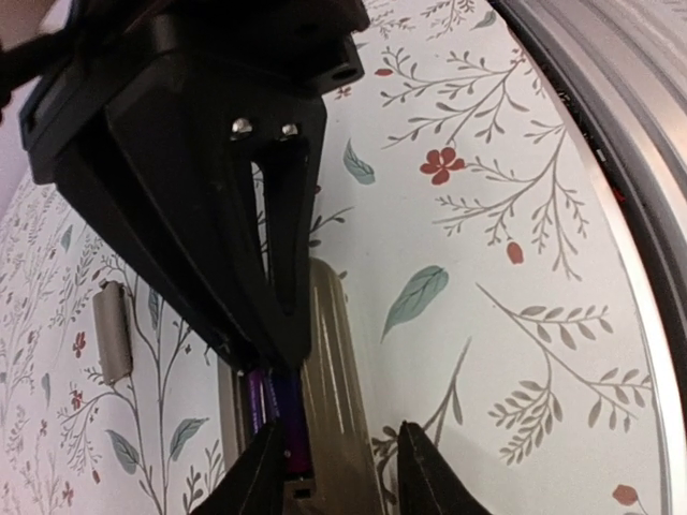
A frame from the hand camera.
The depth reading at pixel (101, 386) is 16.0 centimetres.
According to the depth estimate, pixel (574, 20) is 15.5 centimetres from the camera.
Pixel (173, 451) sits 12.8 centimetres from the camera.
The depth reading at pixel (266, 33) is 7.1 centimetres.
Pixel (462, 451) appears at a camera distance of 9.4 centimetres.
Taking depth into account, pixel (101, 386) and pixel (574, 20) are 33.9 centimetres apart.
